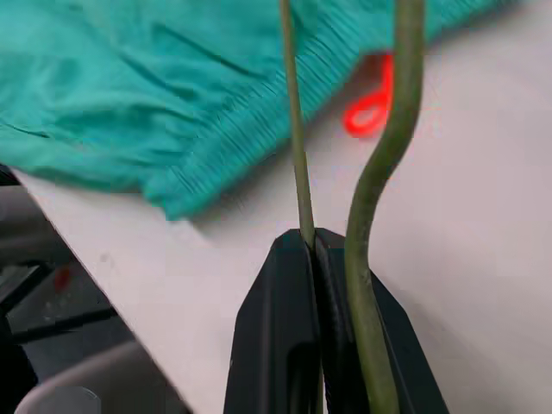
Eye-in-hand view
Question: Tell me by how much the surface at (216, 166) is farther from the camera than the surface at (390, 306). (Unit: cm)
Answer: 7.9cm

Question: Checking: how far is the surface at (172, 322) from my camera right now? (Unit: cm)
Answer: 14.5cm

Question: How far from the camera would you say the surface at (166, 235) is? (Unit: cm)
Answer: 15.5cm

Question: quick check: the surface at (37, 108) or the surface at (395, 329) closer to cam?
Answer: The surface at (395, 329)

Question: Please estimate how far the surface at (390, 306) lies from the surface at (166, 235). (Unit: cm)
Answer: 11.4cm

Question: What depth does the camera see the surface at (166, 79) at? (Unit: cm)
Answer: 15.8cm

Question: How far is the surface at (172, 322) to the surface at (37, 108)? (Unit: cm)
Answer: 13.4cm

